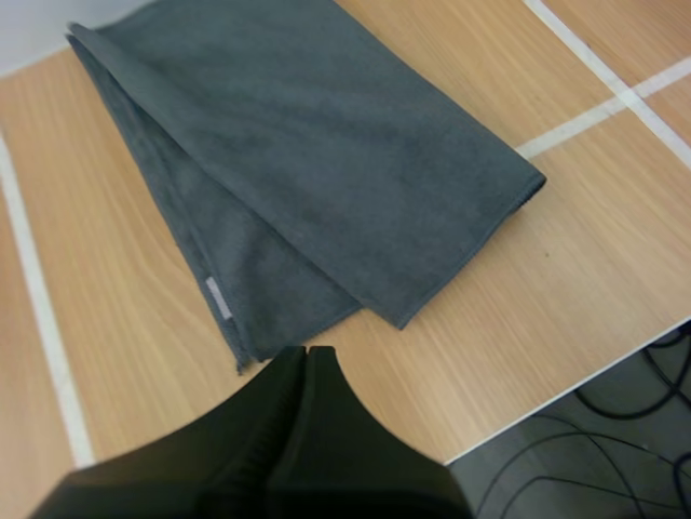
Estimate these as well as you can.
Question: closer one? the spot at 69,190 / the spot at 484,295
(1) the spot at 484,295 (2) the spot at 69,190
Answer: (1) the spot at 484,295

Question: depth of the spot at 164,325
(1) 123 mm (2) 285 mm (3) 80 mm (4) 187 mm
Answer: (2) 285 mm

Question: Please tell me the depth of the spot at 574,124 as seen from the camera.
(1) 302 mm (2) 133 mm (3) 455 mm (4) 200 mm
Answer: (1) 302 mm

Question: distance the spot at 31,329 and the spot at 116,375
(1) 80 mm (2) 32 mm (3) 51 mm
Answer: (1) 80 mm

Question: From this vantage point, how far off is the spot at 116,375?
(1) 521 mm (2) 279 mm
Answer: (2) 279 mm

